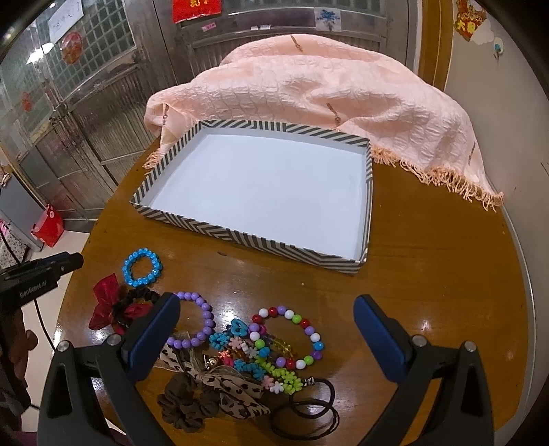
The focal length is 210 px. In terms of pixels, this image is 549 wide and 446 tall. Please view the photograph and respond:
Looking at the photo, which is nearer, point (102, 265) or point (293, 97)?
point (102, 265)

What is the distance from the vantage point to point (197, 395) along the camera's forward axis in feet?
0.499

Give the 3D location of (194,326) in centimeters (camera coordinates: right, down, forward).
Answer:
(-7.7, 9.9, 20.4)

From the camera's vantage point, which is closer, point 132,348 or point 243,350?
point 132,348

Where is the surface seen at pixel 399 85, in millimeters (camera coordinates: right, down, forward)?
(248, -275, 254)

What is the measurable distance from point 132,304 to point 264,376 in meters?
0.181

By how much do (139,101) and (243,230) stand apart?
2.725ft

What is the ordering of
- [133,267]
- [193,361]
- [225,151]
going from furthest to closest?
[225,151] → [133,267] → [193,361]

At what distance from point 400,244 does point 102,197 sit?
177.2cm

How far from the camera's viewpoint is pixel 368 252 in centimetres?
23.0

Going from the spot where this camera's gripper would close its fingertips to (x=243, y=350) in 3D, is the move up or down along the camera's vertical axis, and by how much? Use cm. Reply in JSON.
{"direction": "down", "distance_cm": 7.4}

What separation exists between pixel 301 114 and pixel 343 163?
5.34 inches

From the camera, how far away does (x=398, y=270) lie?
0.211 m

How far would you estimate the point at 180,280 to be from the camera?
0.238 metres

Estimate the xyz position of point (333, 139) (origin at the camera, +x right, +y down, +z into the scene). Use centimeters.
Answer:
(11.5, -16.0, 31.6)

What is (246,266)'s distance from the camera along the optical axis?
238mm

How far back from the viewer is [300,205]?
0.274 metres

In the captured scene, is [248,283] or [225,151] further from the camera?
[225,151]

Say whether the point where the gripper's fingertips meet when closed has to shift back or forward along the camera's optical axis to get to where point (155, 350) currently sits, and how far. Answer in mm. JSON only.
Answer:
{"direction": "back", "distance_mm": 55}

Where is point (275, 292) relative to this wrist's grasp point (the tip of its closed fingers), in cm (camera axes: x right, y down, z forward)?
(1.0, 2.5, 8.9)

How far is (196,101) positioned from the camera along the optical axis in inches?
14.15

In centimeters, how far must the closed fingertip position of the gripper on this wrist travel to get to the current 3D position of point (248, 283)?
10.1

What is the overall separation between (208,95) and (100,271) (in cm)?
37.5

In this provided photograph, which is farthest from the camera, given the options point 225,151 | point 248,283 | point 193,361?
point 225,151

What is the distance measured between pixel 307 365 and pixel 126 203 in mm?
388

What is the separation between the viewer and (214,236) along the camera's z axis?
0.835 feet

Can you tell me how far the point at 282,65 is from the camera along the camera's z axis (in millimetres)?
367
